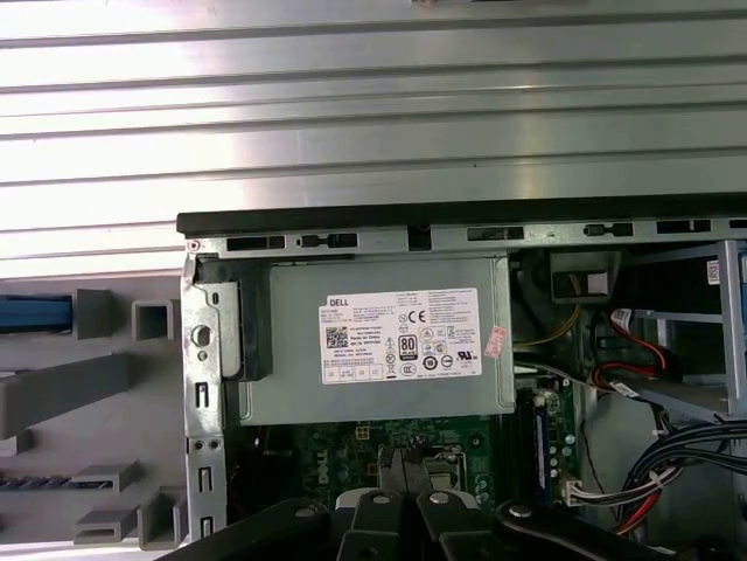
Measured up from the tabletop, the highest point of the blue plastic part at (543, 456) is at 4.2cm.
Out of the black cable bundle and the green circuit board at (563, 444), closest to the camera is the black cable bundle.
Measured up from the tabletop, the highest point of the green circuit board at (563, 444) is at 2.4cm.
